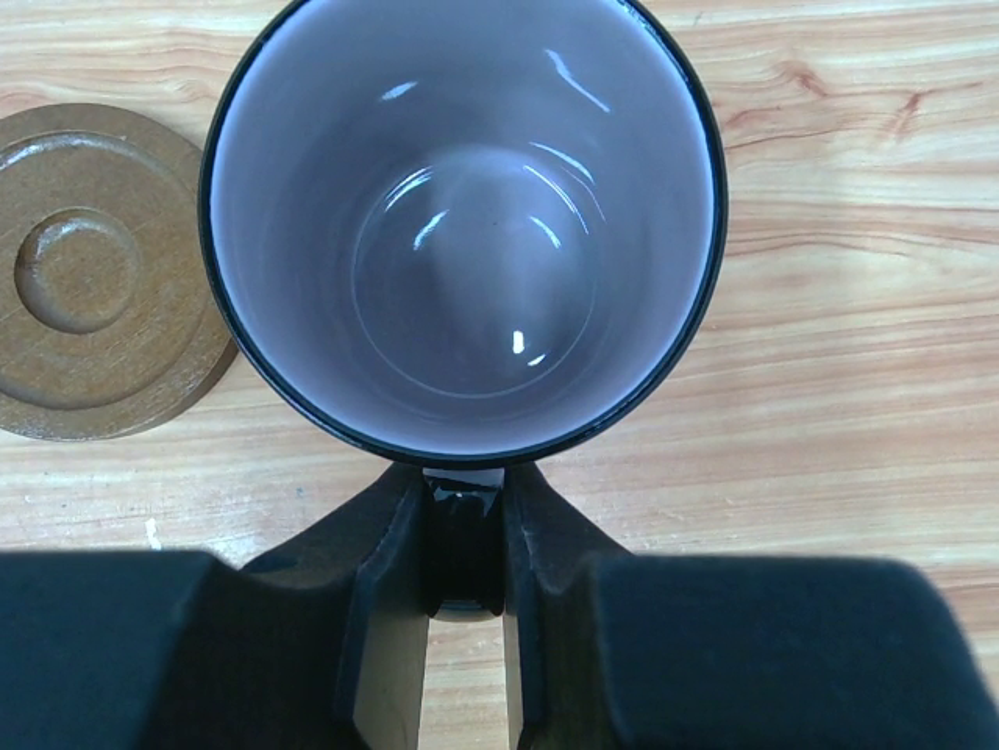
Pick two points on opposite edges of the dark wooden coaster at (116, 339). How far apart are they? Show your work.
Actual size ~ 10.6 cm
Opposite edges: (117, 110), (117, 435)
Size in pixels = 435 - 110 = 325 px
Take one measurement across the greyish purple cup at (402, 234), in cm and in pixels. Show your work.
Actual size ~ 8.6 cm
Opposite edges: (203, 234), (723, 234)
Size in pixels = 723 - 203 = 520 px
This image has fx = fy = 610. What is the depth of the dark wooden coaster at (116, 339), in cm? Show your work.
Depth = focal length * actual size / size in pixels = 610 * 10.6 / 325 = 19.9 cm
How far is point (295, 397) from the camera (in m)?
0.099
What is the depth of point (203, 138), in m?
0.206
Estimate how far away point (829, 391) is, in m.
0.209
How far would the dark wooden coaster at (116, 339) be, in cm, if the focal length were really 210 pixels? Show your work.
Depth = focal length * actual size / size in pixels = 210 * 10.6 / 325 = 6.8 cm
